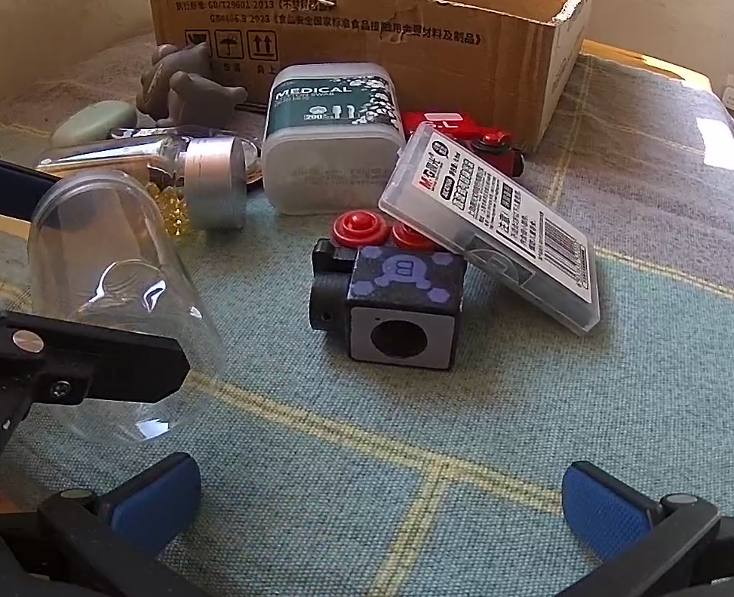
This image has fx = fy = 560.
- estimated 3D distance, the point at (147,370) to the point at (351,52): 230 millimetres
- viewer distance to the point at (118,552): 67 millimetres
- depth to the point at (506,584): 128 millimetres
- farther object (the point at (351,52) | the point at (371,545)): the point at (351,52)
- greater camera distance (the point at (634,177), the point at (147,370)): the point at (634,177)
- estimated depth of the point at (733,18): 1110 millimetres
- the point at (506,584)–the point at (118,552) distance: 101 millimetres
